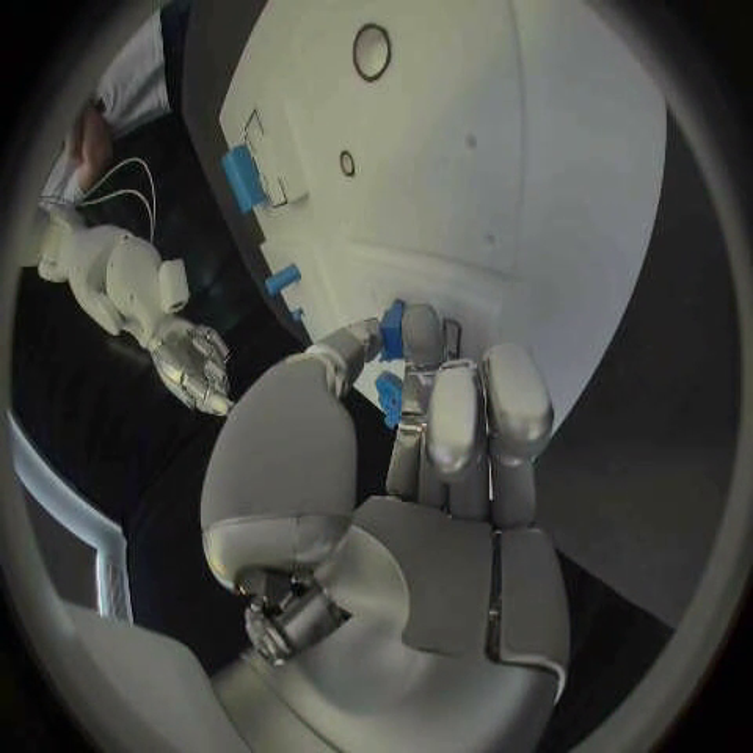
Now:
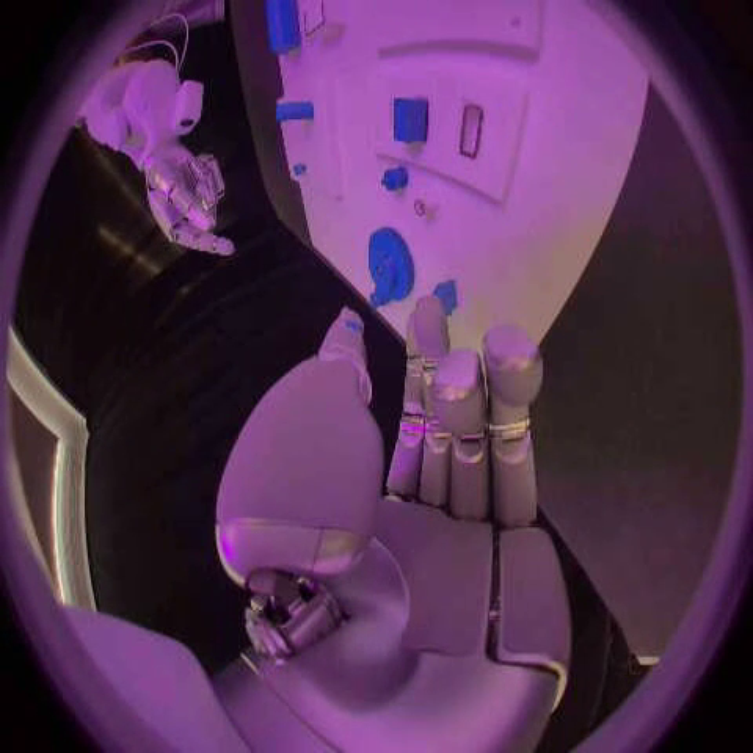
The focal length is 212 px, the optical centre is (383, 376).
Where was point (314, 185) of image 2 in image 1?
[314, 322]
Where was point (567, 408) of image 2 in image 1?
[564, 496]
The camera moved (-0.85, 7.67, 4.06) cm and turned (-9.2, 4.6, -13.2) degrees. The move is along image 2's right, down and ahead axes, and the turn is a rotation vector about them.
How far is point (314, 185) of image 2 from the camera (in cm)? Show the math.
Same point in image 1: (314, 322)
Lens distortion: too large to triangulate
Depth ≈ 24.5 cm
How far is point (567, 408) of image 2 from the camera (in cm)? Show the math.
Same point in image 1: (564, 496)
Lens distortion: too large to triangulate
Depth ≈ 12.4 cm
